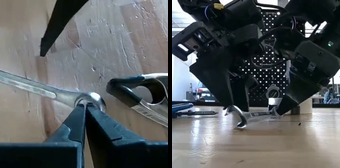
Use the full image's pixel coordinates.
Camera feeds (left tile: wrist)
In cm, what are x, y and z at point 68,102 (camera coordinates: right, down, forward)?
(-1.2, 1.5, 11.9)

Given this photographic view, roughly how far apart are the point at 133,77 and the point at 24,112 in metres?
0.09

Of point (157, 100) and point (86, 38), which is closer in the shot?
point (157, 100)

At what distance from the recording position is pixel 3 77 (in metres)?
0.13

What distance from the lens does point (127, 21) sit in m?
0.14

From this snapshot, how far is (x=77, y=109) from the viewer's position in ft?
0.30

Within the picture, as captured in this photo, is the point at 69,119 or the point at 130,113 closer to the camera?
the point at 69,119

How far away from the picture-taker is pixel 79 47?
13.5 cm

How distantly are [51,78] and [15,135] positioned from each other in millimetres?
54

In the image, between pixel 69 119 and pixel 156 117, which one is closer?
pixel 69 119

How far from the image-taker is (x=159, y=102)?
10.1 centimetres

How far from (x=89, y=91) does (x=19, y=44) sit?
7.9 centimetres

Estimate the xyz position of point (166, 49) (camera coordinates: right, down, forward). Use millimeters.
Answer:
(70, -30, 134)

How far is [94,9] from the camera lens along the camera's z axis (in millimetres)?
147

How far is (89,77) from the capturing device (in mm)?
127

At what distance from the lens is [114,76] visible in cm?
12.7

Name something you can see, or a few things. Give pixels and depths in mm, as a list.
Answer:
- silver wrench (18, 83): 125 mm
